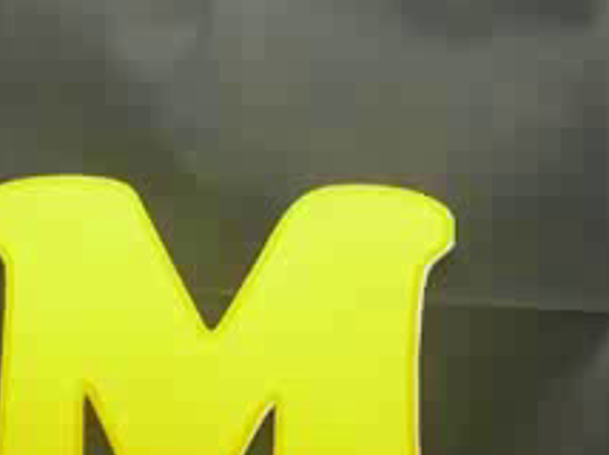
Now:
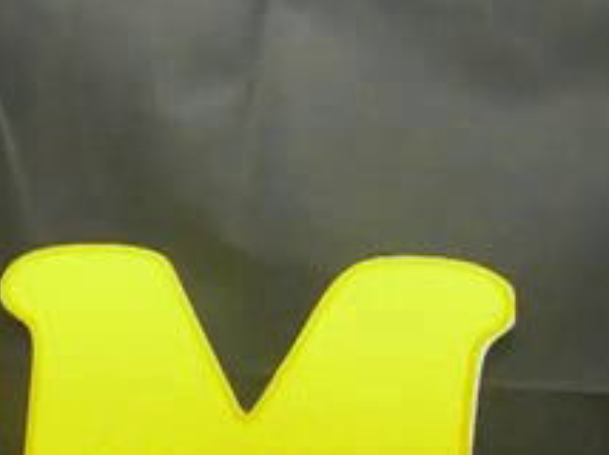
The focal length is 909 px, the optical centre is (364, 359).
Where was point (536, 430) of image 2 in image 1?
[475, 343]
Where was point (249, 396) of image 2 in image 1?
[212, 316]
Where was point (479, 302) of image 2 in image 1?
[422, 226]
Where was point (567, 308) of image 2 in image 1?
[500, 233]
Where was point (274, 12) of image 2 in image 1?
out of view
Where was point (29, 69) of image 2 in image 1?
out of view
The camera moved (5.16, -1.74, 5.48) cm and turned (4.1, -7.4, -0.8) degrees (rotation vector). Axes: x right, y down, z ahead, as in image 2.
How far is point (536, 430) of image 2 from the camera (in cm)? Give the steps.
In image 1: (475, 343)
Lens distortion: too large to triangulate
Depth by eye ≈ 60.0 cm
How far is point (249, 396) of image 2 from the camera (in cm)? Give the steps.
In image 1: (212, 316)
Lens distortion: too large to triangulate
Depth by eye ≈ 62.3 cm
